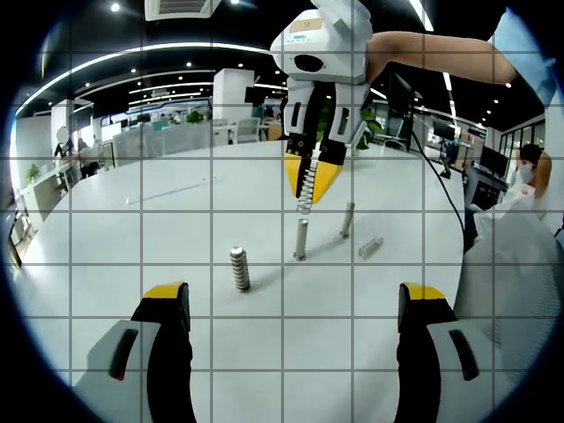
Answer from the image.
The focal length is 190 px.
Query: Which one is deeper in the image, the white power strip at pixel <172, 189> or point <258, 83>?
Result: Point <258, 83>
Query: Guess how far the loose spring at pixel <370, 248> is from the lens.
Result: ~10.0 inches
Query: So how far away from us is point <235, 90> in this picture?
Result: ~172.0 inches
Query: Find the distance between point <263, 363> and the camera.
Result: ~4.5 inches
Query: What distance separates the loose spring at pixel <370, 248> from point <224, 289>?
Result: ~8.2 inches
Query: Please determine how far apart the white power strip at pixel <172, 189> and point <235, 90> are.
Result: ~205.3 inches
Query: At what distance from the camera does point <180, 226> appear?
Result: ~11.2 inches
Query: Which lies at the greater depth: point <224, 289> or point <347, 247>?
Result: Point <347, 247>
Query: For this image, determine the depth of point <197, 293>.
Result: ~6.9 inches
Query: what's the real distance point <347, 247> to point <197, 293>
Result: ~8.4 inches
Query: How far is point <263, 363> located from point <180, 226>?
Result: ~10.2 inches
